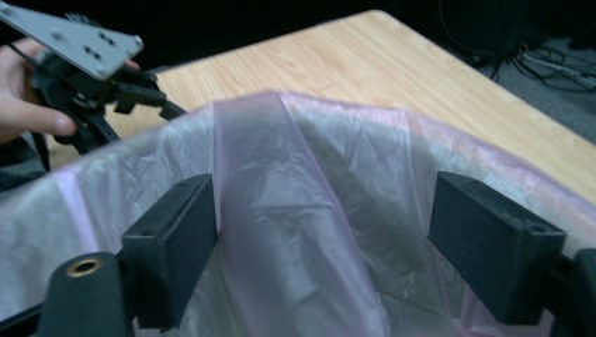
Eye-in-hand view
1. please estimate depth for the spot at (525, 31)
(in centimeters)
Maybe 144.6 centimeters.
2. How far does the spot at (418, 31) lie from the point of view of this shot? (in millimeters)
Depth: 1563 millimeters.
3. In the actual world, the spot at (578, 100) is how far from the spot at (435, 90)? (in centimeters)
Estimated: 151.8 centimeters.
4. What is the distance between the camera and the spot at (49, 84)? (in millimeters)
It's roughly 251 millimeters from the lens.
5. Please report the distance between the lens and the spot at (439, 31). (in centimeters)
It's 150.6 centimeters away.
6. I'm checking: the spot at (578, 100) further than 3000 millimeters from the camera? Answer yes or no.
No
